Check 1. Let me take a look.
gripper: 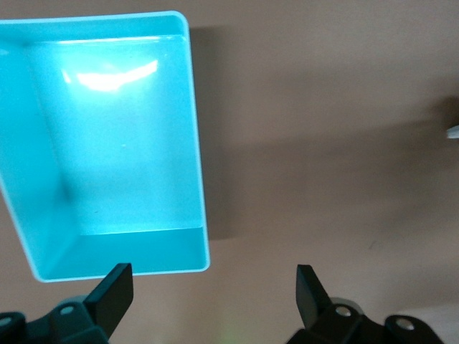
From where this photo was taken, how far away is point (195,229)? 47.4cm
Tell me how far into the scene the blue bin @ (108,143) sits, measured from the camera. 41.9cm
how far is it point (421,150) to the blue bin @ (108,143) 50.1cm
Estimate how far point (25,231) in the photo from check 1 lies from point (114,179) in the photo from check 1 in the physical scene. 13.3cm
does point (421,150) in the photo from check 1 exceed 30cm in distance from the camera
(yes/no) yes
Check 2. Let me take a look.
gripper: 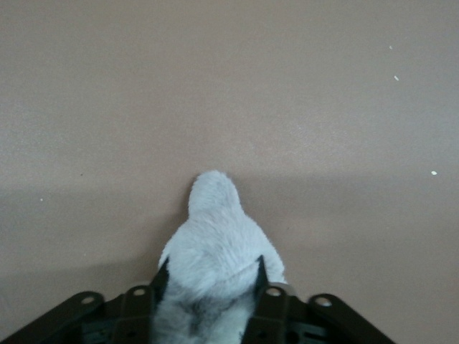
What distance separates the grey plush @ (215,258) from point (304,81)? 13.9cm
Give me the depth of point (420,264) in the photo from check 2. 22.5cm
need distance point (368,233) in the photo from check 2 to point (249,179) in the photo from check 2 10.5cm
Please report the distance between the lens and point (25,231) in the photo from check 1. 36.2cm
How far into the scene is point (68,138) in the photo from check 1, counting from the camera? 41.3cm
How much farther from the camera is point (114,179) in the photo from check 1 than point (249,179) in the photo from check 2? 25.0cm
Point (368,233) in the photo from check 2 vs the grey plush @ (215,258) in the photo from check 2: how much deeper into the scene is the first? 7.7cm
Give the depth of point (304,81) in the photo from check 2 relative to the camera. 19.9cm
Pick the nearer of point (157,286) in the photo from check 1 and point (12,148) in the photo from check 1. point (12,148) in the photo from check 1
